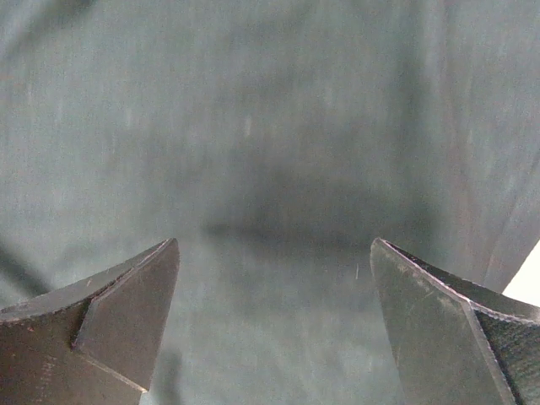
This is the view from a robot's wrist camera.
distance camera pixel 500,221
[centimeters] Approximately 14.9 cm.
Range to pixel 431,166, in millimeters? 143 mm or so.
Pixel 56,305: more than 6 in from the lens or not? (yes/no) No.
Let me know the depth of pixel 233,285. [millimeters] I'd say 181 mm.
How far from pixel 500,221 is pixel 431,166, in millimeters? roughly 42 mm
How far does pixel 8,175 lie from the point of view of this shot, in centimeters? Roughly 17.0 cm.
